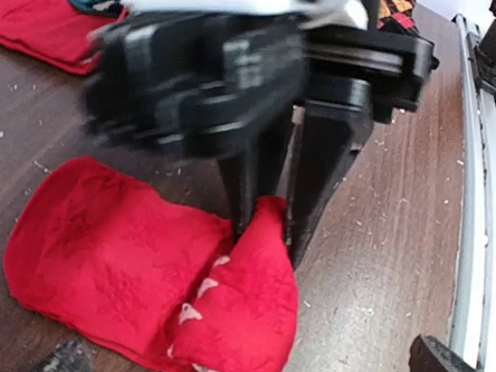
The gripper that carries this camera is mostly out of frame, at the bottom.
How much does the wrist need to advance for the fingertips to be even with the sock at (142, 272)?
Answer: 6.0 centimetres.
In this picture, the sock at (142, 272) is left of the gripper or right?
Answer: Left.
